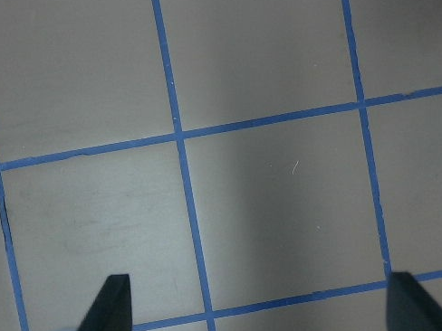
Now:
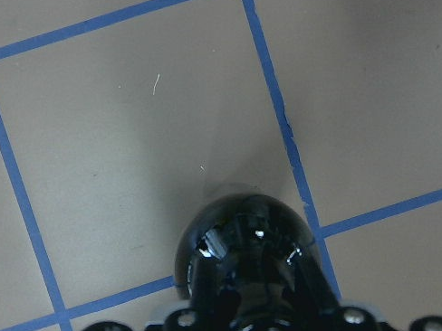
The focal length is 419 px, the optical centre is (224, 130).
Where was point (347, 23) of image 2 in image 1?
[429, 143]
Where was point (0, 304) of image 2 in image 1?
[168, 302]
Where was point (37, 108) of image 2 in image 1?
[214, 172]
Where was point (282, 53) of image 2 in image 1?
[382, 157]
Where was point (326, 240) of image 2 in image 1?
hidden
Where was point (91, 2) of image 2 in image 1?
[259, 107]
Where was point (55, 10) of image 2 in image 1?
[235, 109]
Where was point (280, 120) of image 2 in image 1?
[375, 202]
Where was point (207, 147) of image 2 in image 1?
[323, 214]
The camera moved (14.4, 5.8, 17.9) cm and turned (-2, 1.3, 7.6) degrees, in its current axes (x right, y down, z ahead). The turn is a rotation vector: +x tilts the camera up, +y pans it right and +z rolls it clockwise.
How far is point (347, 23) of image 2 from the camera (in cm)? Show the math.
Same point in image 1: (429, 143)
Lens distortion: small
Without the rotation = (429, 143) rotated by (2, -1.3, -7.6) degrees = (416, 102)
Shift in y = 102 - 23 = 79 px
Pixels from centre = 102 - 130 = -28 px
Depth = (focal length * move down - pixels from centre * move ahead) / shift = (419 * 5.8 - (-28) * 17.9) / 79 = (2430.2 - (-501.2)) / 79 = 2931.4 / 79 = 37.1 cm
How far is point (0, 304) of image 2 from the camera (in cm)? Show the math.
Same point in image 1: (168, 302)
Lens distortion: small
Without the rotation = (168, 302) rotated by (2, -1.3, -7.6) degrees = (181, 292)
Shift in x = 181 - 0 = 181 px
Pixels from centre = 181 - 224 = -43 px
Depth = (focal length * move right - pixels from centre * move ahead) / shift = (419 * 14.4 - (-43) * 17.9) / 181 = (6033.6 - (-769.7)) / 181 = 6803.3 / 181 = 37.6 cm
